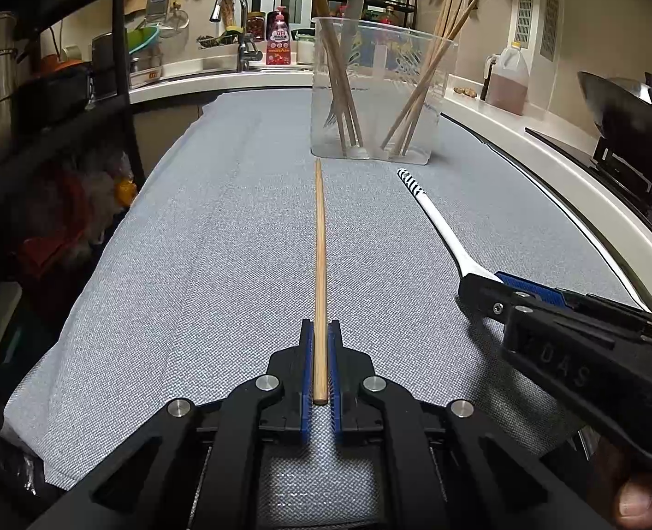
Is the spot at (106,160) nearer to the point the photo was taken from than the spot at (178,341)? Answer yes or no.
no
Is the spot at (419,367) nearer to the point the photo was taken from than the spot at (383,412)? Answer yes or no.
no
Is the spot at (213,246) nearer to the point the photo was taken from than the spot at (238,364)? Answer yes or no.
no
